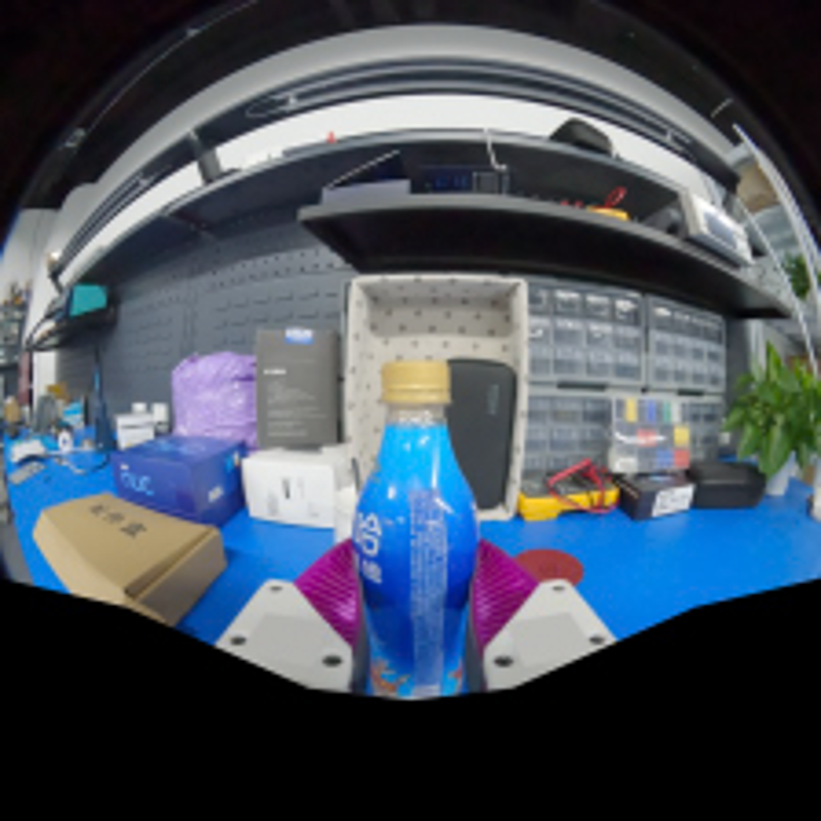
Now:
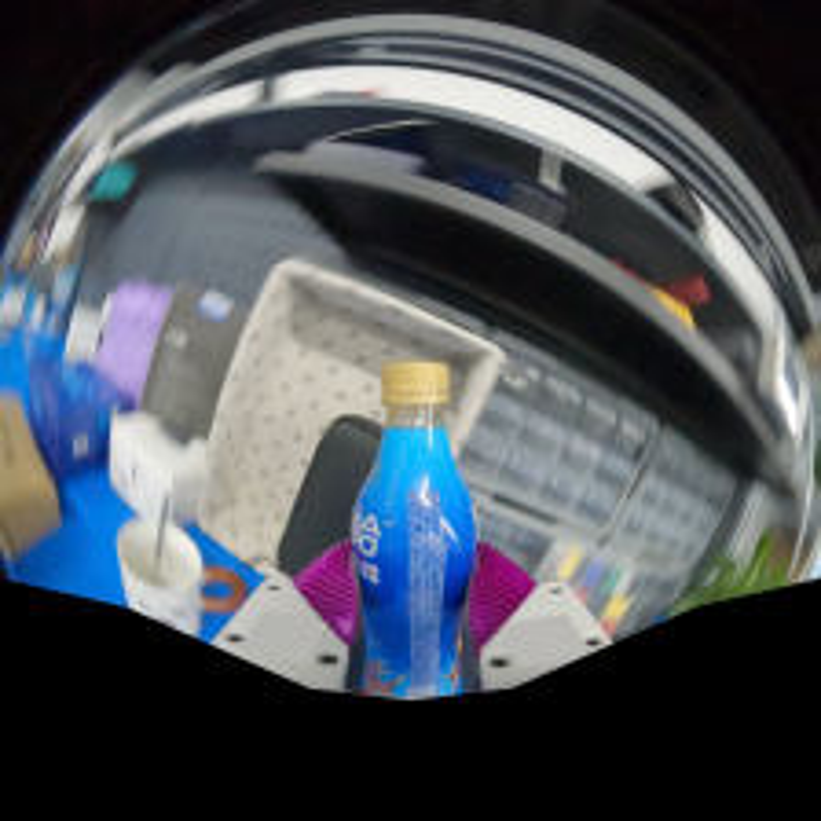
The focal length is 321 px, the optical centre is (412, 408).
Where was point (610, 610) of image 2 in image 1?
[677, 437]
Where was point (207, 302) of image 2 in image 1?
[291, 334]
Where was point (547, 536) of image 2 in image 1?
[606, 399]
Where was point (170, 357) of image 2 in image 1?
[274, 391]
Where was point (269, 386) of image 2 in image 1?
[370, 376]
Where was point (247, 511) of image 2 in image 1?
hidden
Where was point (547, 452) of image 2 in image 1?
[578, 340]
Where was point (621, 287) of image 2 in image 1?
[574, 215]
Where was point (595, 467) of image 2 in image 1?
[613, 338]
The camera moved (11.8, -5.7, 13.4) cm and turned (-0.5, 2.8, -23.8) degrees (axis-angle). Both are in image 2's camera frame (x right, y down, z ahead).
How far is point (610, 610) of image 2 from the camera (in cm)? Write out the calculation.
Same point in image 1: (677, 437)
Lens distortion: too large to triangulate
Depth by eye: about 32.6 cm
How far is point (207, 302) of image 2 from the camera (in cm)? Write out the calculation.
Same point in image 1: (291, 334)
Lens distortion: too large to triangulate
Depth by eye: about 34.3 cm
